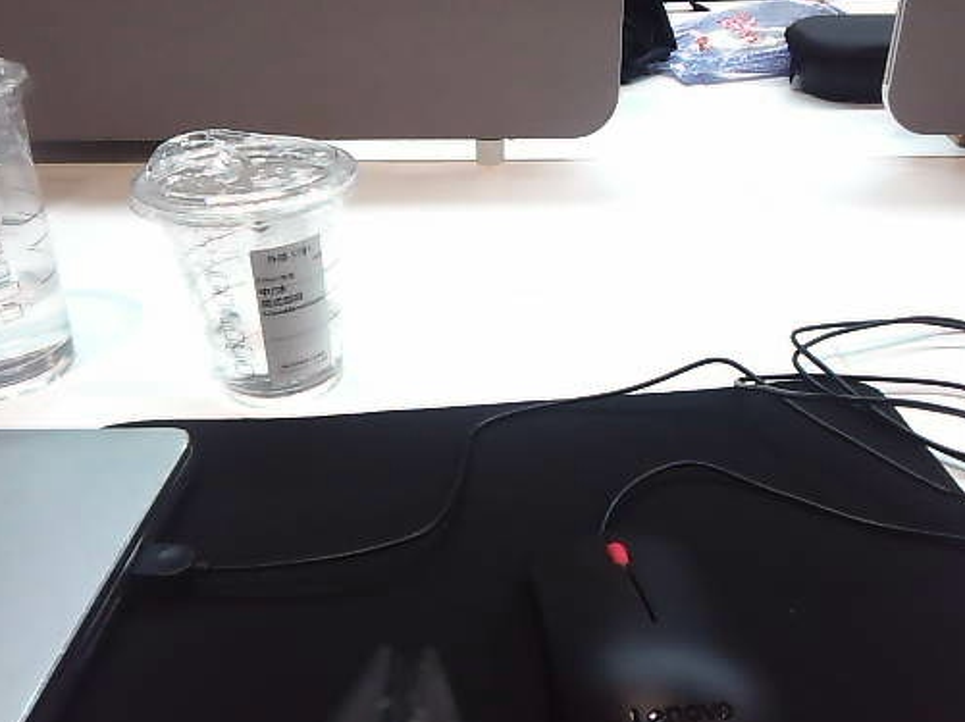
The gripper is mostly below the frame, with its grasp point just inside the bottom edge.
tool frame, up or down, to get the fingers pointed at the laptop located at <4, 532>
down
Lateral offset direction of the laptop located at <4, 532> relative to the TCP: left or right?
left
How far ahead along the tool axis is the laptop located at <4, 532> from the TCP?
6 inches
